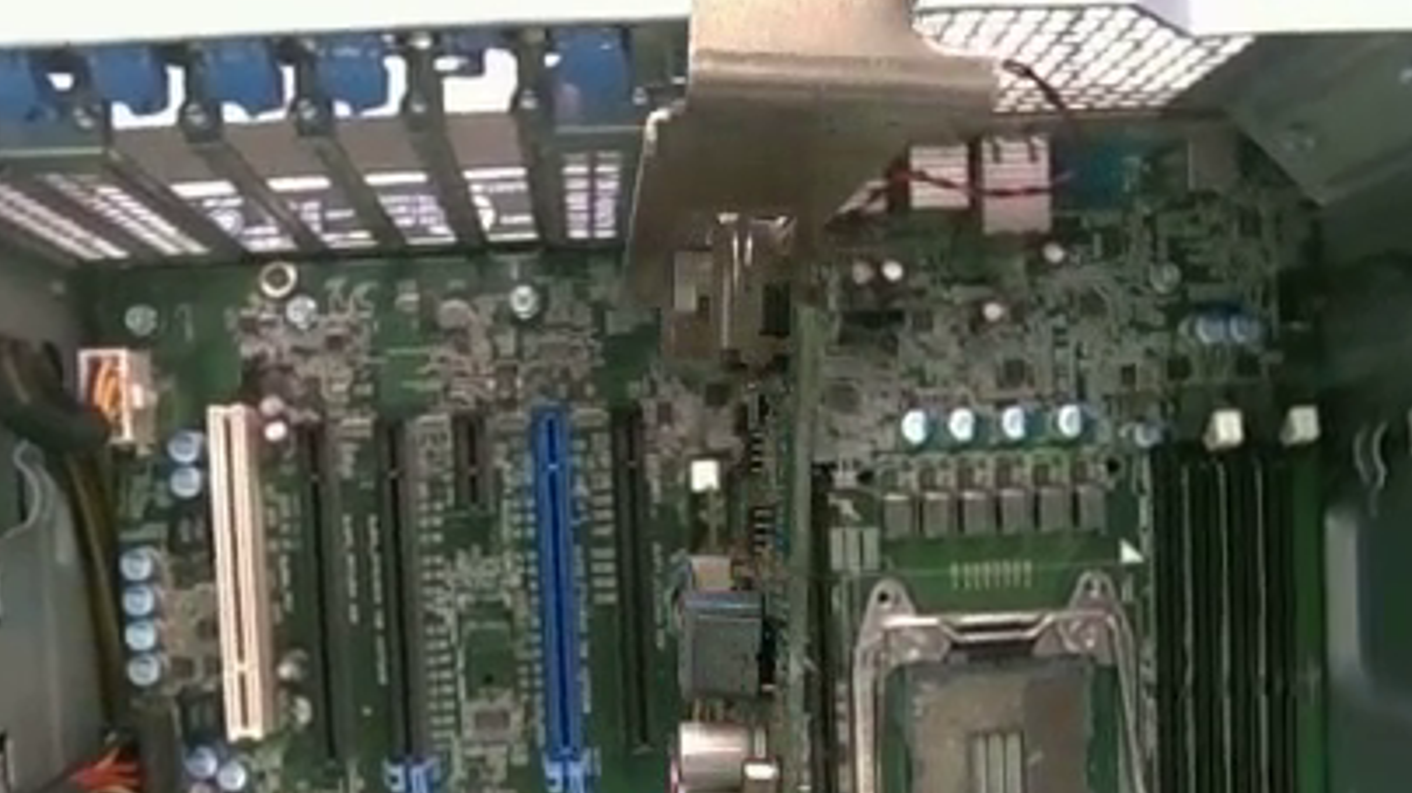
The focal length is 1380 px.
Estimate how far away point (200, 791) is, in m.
0.36
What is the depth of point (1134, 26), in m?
0.27
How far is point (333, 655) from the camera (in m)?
0.36
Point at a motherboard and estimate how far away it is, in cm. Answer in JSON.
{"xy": [508, 578], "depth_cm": 36.4}
